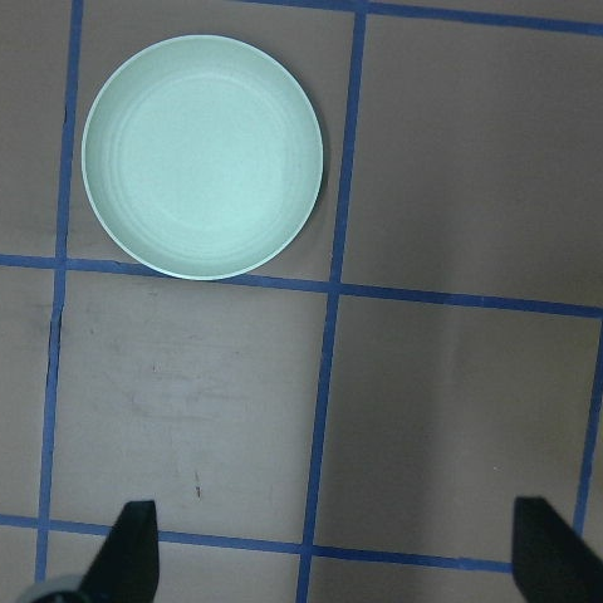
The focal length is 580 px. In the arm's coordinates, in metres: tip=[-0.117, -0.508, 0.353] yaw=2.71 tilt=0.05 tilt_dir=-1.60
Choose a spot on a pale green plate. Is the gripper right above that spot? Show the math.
Pale green plate: at (202, 138)
Spot straight below the gripper: (308, 343)
Offset right in the picture ≈ -0.090 m
Offset up in the picture ≈ 0.178 m
Picture right, in the arm's axes = (cos(yaw), sin(yaw)) = (cos(2.71), sin(2.71)) = (-0.908, 0.418)
Picture up, in the arm's axes = (-sin(yaw), cos(yaw)) = (-0.418, -0.908)
Move = offset right * picture right + offset up * picture up = -0.090 * (-0.908, 0.418) + 0.178 * (-0.418, -0.908) = (0.007, -0.199) m
New position = tip + move = (-0.117, -0.508) + (0.007, -0.199) = (-0.110, -0.707) m
Distance to move = sqrt(0.007^2 + (-0.199)^2) = 0.199 m
Lined up (within 0.02 m)? 0.199 >= 0.02, so no
